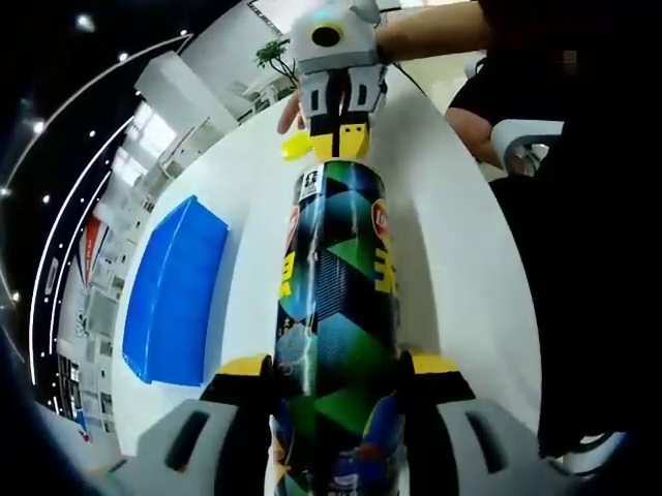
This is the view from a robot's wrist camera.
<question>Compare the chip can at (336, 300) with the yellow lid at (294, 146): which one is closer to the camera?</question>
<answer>That's the chip can.</answer>
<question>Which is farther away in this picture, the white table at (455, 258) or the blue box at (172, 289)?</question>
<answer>The blue box.</answer>
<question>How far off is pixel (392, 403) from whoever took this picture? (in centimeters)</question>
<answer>7.6 cm, roughly.</answer>
